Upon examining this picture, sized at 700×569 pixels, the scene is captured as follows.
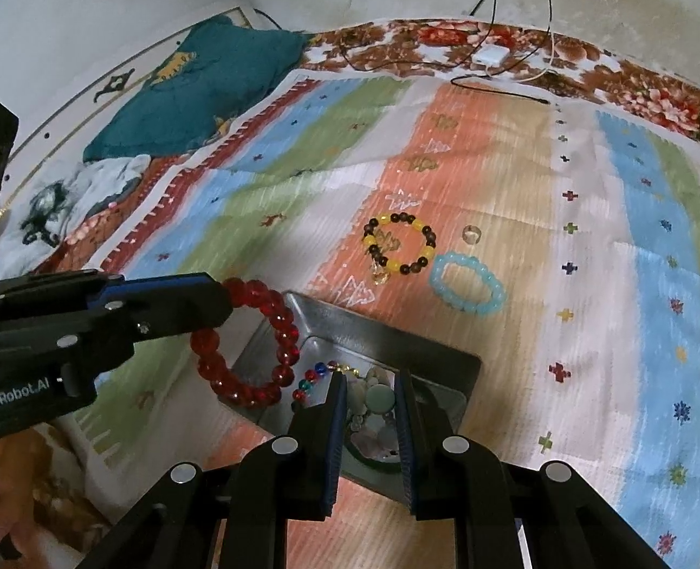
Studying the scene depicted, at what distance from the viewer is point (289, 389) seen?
24.8 centimetres

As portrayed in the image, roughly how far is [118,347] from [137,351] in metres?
0.269

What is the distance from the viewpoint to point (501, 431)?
0.652 feet

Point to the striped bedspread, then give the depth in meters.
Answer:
[647, 285], 0.235 meters

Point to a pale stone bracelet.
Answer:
(376, 401)

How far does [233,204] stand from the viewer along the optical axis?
0.425 m

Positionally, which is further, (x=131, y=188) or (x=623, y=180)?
(x=131, y=188)

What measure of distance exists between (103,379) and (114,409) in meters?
0.053

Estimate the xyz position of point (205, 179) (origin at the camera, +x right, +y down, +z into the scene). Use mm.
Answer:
(-233, -171, 483)

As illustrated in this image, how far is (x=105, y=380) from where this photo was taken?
0.932ft

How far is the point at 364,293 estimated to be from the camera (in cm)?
29.9

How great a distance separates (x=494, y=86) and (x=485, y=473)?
693 mm

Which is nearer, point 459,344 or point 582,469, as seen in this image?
point 582,469

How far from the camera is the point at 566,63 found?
0.553m

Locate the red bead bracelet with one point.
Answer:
(246, 344)

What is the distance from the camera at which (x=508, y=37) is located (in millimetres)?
649

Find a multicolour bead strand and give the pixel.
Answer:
[311, 380]

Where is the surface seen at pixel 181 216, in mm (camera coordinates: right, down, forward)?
(-251, -103, 445)

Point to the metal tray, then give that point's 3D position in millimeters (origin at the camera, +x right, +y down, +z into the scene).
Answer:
(434, 364), at (54, 51, 207)

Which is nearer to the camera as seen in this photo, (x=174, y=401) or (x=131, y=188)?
(x=174, y=401)

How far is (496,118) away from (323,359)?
1.523 ft

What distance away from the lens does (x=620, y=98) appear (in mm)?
471
